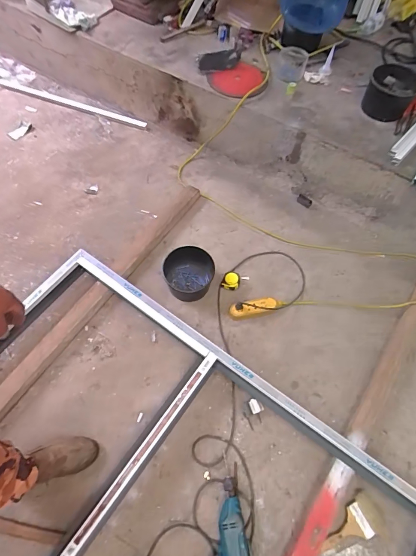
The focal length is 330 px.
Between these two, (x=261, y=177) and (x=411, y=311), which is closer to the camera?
(x=411, y=311)

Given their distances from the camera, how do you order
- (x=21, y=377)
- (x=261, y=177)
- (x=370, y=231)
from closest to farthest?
(x=21, y=377)
(x=370, y=231)
(x=261, y=177)

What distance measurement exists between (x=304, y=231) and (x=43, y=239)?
39.91 inches

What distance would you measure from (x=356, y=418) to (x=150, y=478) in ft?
2.017

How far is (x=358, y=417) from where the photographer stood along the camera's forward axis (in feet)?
3.206

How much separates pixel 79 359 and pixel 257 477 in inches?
25.27

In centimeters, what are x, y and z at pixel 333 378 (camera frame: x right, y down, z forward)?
(38.5, 30.8, 102.3)

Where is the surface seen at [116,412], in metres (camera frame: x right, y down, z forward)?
(-0.280, 0.412, 1.018)

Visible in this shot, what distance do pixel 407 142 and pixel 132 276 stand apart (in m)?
0.991

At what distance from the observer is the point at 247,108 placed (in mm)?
1215

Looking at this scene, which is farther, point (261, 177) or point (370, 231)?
point (261, 177)

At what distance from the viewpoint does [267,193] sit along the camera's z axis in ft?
4.358

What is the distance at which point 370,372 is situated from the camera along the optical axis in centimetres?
102.1

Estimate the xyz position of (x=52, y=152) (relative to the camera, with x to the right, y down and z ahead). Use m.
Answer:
(-0.725, -0.585, 1.555)

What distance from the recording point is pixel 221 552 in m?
0.823

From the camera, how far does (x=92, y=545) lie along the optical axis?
86.7 centimetres

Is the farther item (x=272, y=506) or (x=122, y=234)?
(x=122, y=234)

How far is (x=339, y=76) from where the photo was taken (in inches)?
44.79

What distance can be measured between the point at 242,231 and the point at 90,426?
844 mm

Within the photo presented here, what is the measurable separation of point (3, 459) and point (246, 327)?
73.5 centimetres

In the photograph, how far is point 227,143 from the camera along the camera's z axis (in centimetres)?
140.1

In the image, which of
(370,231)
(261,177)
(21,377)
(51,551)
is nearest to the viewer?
(51,551)

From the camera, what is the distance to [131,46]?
4.932ft
